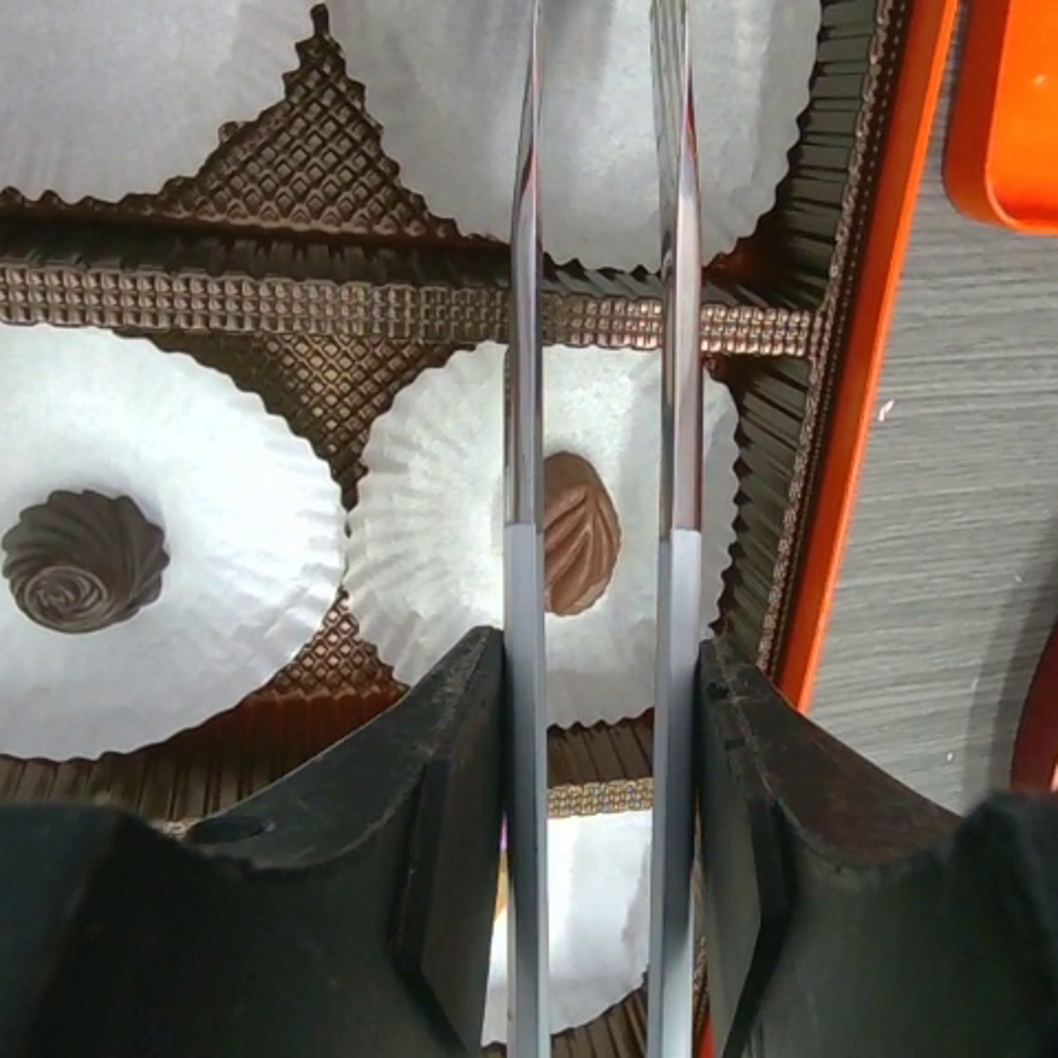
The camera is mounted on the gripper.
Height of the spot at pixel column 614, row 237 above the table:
1.7 centimeters
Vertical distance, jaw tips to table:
7.8 centimeters
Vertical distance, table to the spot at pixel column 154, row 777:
2.5 centimeters
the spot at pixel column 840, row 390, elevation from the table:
4.7 centimeters
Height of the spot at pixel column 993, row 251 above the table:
0.0 centimeters
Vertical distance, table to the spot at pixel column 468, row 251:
1.7 centimeters
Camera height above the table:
19.9 centimeters
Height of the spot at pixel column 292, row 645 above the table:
1.6 centimeters
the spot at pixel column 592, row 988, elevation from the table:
1.5 centimeters
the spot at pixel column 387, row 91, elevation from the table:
1.7 centimeters
